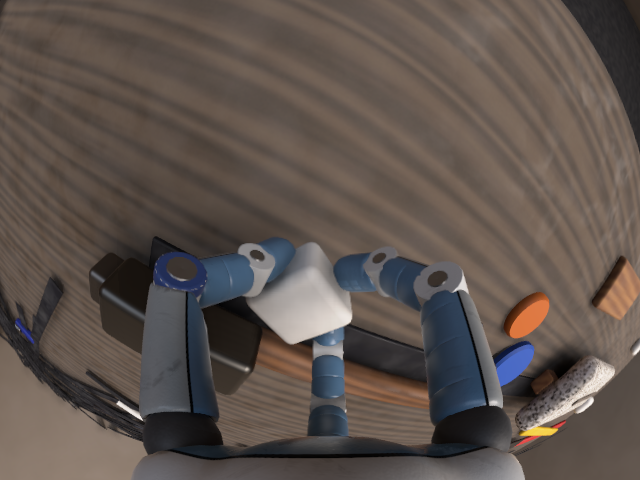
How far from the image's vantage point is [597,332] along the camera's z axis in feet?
0.91

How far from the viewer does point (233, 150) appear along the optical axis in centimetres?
15.4

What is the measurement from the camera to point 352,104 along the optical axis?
0.461ft

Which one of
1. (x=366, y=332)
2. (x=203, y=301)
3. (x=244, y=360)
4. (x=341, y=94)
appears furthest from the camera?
(x=366, y=332)

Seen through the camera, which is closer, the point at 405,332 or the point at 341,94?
the point at 341,94

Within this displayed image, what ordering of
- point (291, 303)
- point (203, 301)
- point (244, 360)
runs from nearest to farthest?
point (203, 301) → point (291, 303) → point (244, 360)

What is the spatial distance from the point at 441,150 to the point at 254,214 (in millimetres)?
135

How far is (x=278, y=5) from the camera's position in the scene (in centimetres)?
10.9

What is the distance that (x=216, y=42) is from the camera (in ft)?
0.39

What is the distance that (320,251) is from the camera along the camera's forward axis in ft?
0.40

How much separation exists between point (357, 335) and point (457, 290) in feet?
0.56

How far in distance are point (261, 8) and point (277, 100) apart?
0.212 feet

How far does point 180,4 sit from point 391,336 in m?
0.33

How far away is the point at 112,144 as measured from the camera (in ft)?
0.48

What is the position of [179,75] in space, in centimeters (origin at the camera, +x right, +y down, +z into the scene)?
(-9.2, -10.8, 12.8)

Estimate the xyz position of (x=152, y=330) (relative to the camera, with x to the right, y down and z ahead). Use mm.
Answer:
(-43, 23, 54)

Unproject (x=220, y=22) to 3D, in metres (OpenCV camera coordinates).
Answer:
(-0.062, -0.136, 0.113)

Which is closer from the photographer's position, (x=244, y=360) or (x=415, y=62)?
(x=415, y=62)

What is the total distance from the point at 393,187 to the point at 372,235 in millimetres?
38

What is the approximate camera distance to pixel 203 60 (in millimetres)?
125

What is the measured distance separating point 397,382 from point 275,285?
0.21m

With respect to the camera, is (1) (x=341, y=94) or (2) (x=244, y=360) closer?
(1) (x=341, y=94)

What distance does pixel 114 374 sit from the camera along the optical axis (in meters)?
0.32
